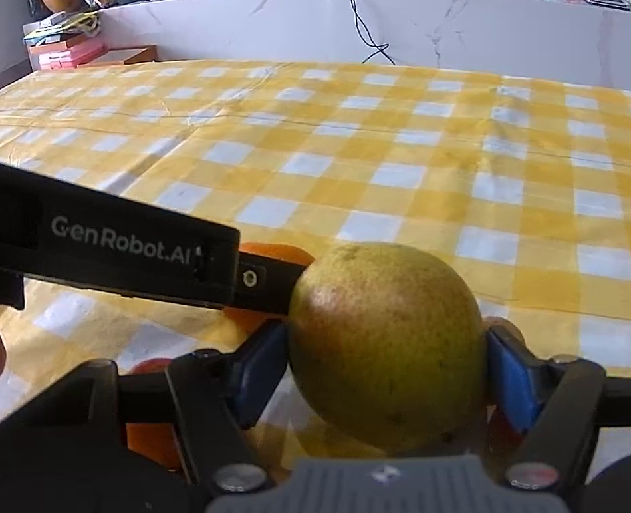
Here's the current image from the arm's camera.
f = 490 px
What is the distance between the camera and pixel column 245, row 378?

4.1 inches

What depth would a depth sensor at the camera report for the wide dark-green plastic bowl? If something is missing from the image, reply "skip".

skip

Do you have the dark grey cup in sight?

no

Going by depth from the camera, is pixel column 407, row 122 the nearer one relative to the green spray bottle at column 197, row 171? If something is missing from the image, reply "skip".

skip

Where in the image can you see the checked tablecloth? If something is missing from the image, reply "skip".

column 395, row 165

